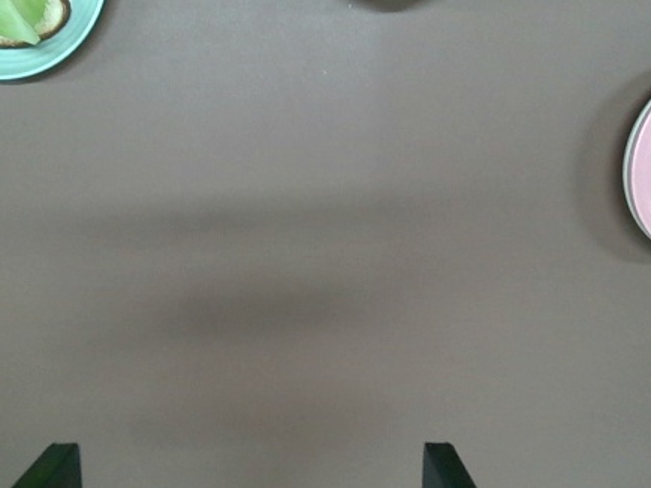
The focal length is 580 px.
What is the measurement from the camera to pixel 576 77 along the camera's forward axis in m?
0.553

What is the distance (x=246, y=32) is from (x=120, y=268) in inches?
9.87

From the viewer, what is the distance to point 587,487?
673 mm

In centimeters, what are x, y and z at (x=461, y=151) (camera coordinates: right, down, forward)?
(12.9, -8.8, 55.9)

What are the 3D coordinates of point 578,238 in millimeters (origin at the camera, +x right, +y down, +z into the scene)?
(252, -5, 595)

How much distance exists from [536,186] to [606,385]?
0.239 meters

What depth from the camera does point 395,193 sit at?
1.845 feet

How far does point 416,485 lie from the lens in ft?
2.123

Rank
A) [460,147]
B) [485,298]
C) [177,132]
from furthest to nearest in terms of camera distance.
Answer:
[485,298]
[460,147]
[177,132]

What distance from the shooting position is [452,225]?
0.577m

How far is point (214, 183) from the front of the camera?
540 millimetres

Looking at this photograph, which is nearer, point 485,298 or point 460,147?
point 460,147

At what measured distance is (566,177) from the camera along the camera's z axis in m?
0.577

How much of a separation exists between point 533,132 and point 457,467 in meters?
0.485

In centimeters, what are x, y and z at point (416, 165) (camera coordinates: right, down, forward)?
(8.6, -7.5, 55.7)

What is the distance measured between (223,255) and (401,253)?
0.174m

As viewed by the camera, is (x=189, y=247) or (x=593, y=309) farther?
(x=593, y=309)

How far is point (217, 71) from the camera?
0.515 metres

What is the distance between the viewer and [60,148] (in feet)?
1.691

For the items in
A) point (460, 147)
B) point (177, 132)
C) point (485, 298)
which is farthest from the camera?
point (485, 298)

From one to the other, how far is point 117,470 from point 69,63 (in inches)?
16.30

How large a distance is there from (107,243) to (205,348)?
14.2cm

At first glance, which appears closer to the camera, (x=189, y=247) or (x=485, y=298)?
(x=189, y=247)
